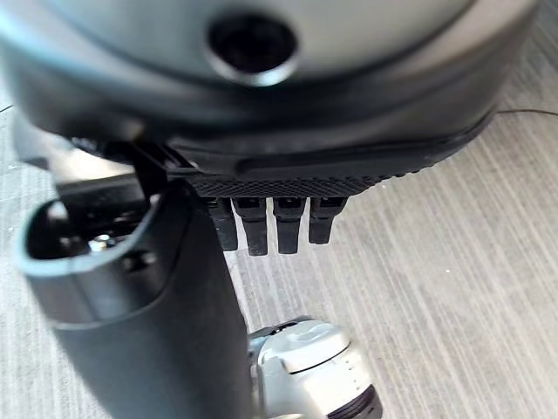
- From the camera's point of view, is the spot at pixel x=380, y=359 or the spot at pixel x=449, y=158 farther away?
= spot at pixel x=449, y=158
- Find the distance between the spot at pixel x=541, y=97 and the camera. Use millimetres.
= 768
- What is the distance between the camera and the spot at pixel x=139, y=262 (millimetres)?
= 50
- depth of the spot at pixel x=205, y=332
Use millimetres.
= 66
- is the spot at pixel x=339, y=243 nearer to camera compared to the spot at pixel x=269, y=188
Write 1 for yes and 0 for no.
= 0
